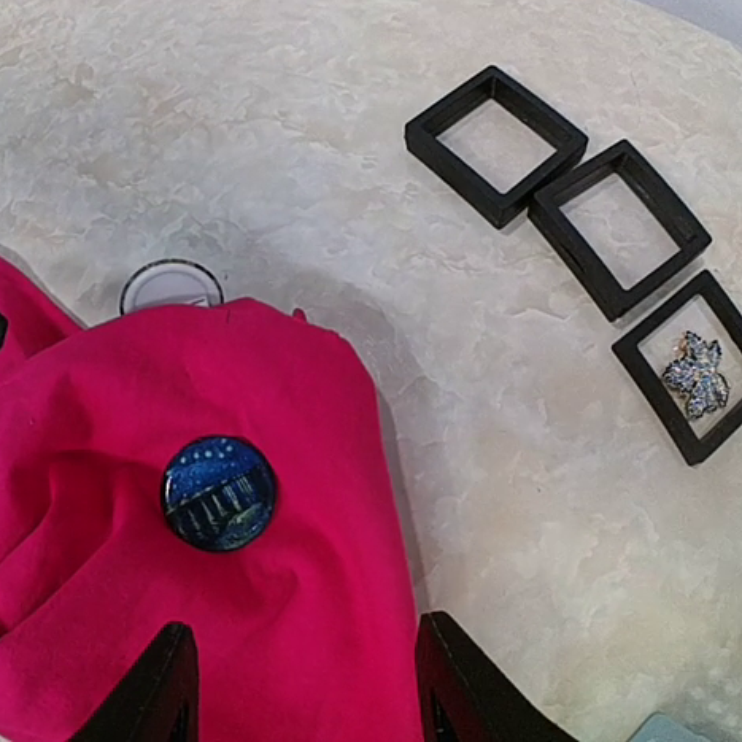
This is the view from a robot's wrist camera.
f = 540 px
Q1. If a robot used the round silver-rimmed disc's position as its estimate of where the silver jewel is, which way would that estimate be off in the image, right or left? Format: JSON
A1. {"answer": "left"}

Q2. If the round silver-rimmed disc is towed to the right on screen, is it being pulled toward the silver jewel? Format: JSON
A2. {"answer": "yes"}

